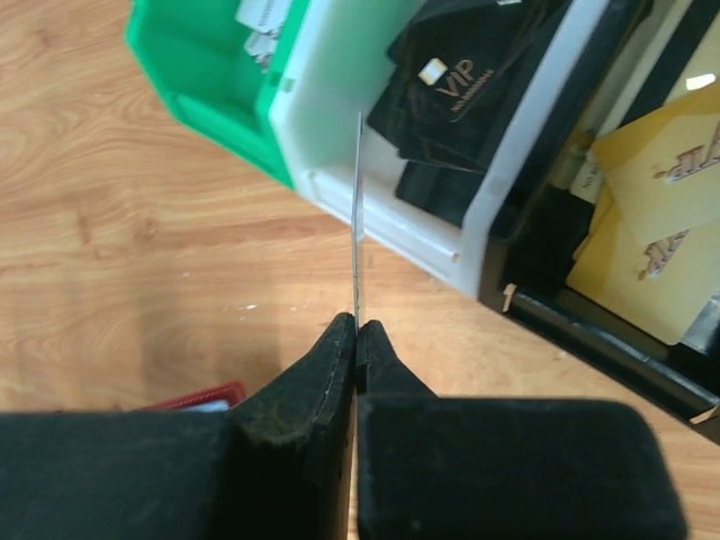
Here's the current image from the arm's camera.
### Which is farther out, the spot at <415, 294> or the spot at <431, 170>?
the spot at <415, 294>

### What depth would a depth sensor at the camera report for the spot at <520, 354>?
0.261 m

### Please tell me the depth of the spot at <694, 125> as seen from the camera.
0.197 m

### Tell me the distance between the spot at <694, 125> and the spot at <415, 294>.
0.161 m

